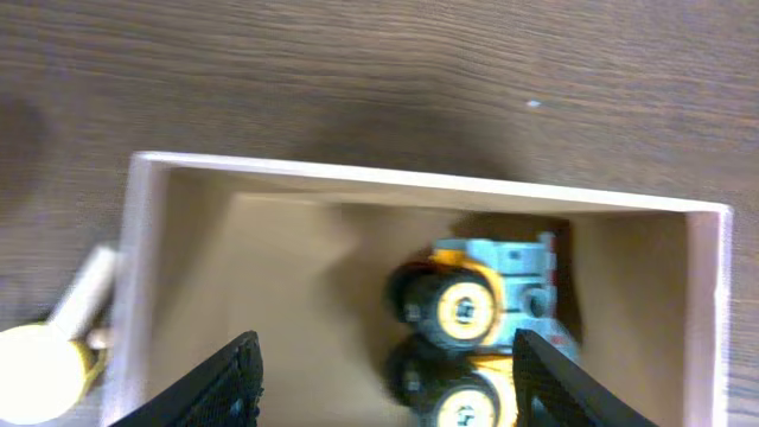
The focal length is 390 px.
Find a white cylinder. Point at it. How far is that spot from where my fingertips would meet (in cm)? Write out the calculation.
Where the fingertips would meet: pixel (375, 353), depth ≈ 9.5 cm
White cylinder: pixel (85, 297), depth ≈ 19.7 cm
Forward = object depth − fingertip depth = 19.7 − 9.5 = 10.2 cm
Right of the fingertips ≈ -15.0 cm
Down from the fingertips ≈ 0.9 cm
Straight-line distance = √(forward² + right² + down²) = √(10.2² + (-15.0)² + 0.9²) = 18.2 cm
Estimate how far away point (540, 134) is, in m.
0.230
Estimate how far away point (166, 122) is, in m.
0.219
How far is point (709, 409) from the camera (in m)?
0.127
